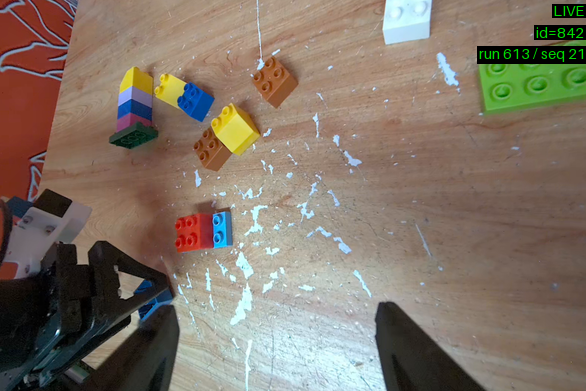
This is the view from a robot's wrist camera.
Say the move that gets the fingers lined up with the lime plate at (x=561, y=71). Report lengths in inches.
Depth aside, aligning with the lime plate at (x=561, y=71) needs a move of 6.5 inches to the right and 2.8 inches up.
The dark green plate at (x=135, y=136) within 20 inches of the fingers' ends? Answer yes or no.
yes
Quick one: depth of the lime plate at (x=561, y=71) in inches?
Looking through the camera, the lime plate at (x=561, y=71) is about 5.7 inches away.
